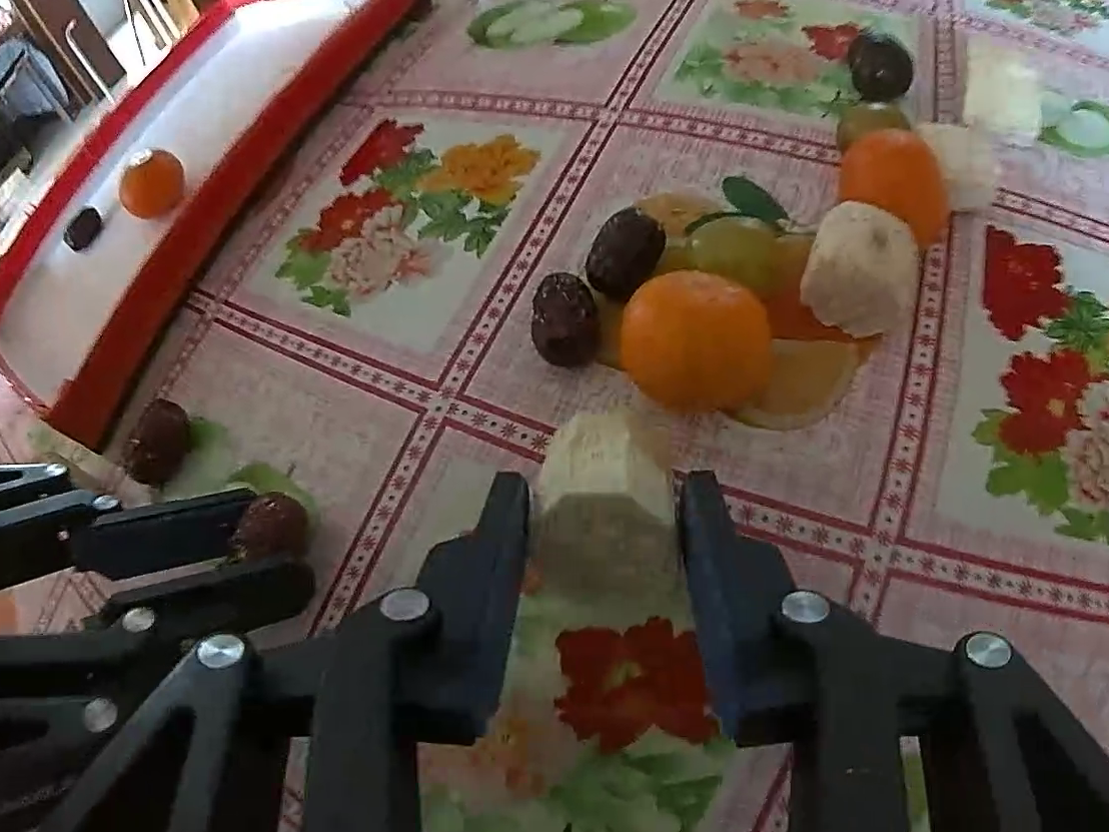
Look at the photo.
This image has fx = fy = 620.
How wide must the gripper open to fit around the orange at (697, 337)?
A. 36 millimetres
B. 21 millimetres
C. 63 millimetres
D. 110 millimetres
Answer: A
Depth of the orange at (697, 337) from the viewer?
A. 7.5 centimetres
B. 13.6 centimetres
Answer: B
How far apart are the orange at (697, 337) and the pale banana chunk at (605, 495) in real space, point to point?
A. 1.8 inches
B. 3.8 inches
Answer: A
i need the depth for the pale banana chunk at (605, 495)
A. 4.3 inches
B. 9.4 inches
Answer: A
